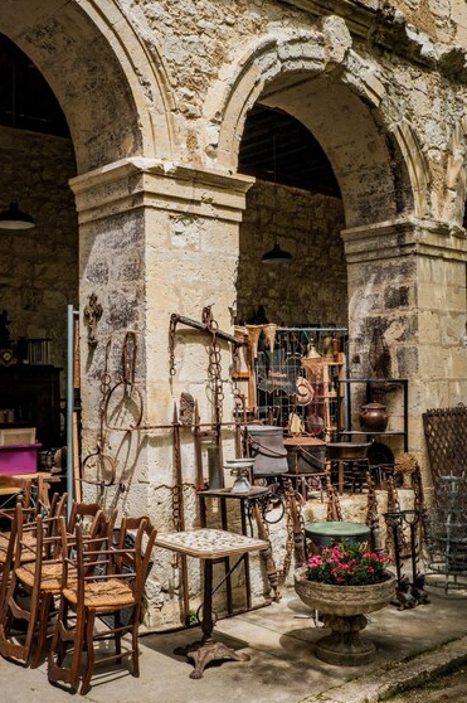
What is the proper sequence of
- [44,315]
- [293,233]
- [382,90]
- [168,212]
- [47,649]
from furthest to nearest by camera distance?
[293,233], [44,315], [382,90], [168,212], [47,649]

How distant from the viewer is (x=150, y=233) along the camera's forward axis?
181 inches

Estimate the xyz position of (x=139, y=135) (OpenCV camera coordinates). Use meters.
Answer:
(-0.60, -1.37, 4.66)

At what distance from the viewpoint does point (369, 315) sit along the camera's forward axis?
6.95 metres

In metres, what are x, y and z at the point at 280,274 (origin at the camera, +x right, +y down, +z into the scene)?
(0.71, -1.18, 11.26)

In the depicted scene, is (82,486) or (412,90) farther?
(412,90)

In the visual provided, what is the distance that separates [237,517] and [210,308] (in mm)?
1413

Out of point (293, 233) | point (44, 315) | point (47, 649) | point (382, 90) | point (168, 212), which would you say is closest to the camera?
point (47, 649)

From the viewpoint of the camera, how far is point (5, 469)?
248 inches

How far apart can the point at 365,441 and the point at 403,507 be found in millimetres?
750

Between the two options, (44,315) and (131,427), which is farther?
(44,315)

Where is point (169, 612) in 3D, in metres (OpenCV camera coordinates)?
(-0.39, 1.59, 4.55)

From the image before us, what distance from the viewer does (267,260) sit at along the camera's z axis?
33.4 ft

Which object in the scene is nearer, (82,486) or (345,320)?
(82,486)

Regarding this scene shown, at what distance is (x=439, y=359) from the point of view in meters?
6.78

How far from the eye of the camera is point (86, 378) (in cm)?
501

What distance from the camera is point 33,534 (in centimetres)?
451

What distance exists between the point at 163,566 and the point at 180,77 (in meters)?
3.11

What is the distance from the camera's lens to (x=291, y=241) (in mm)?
11425

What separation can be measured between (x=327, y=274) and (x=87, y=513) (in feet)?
27.6

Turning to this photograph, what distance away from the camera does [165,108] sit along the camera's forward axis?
4733mm

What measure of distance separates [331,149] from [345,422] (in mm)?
2545

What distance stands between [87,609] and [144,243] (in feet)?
7.11
